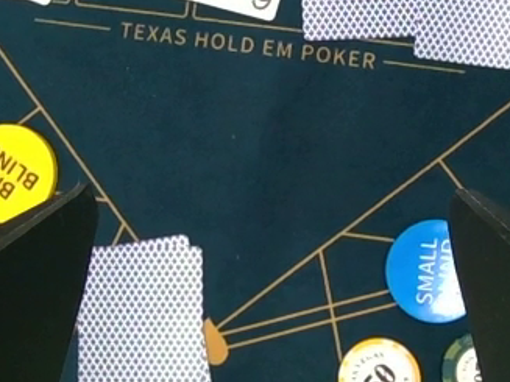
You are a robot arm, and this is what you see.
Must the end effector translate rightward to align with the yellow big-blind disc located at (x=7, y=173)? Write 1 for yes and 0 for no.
0
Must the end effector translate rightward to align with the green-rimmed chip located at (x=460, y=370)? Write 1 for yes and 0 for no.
1
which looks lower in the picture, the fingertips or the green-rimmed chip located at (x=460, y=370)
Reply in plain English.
The green-rimmed chip located at (x=460, y=370) is lower in the picture.
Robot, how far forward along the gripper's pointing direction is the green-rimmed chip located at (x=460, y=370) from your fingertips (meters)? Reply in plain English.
The fingertips would draw level with the green-rimmed chip located at (x=460, y=370) after a forward move of 0.019 meters.
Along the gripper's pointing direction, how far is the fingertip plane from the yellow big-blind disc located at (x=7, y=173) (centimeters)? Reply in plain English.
Measured along the approach axis, the fingertips are short of the yellow big-blind disc located at (x=7, y=173) by 10.0 centimeters.
